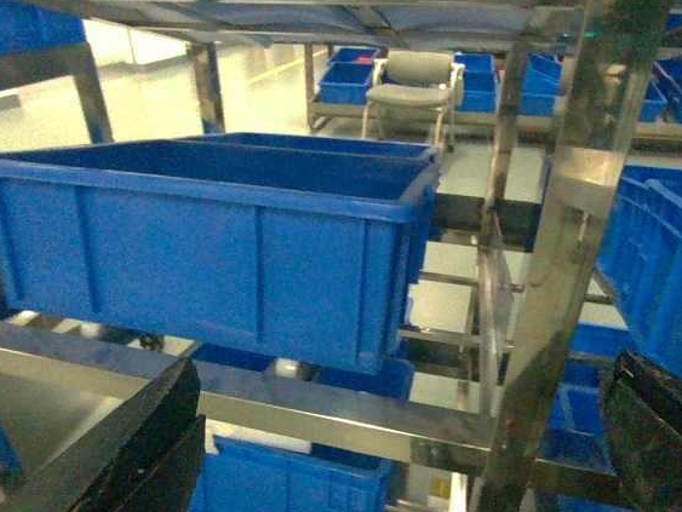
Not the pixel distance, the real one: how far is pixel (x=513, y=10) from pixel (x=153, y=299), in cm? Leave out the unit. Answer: 49.2
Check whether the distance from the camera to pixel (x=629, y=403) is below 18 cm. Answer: Yes.
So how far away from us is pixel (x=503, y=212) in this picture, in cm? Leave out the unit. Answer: 106.9
